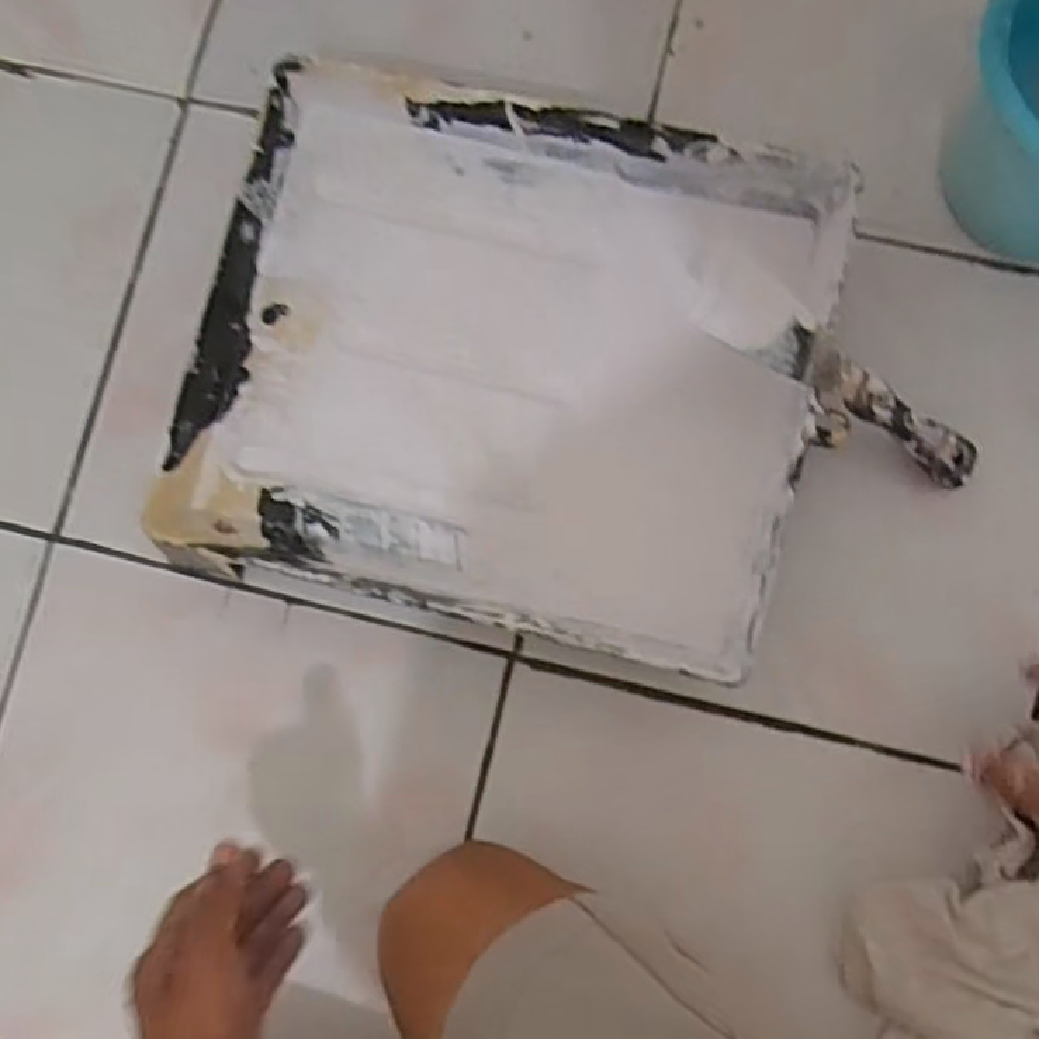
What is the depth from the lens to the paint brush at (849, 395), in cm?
51.2
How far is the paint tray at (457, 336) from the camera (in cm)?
53.2
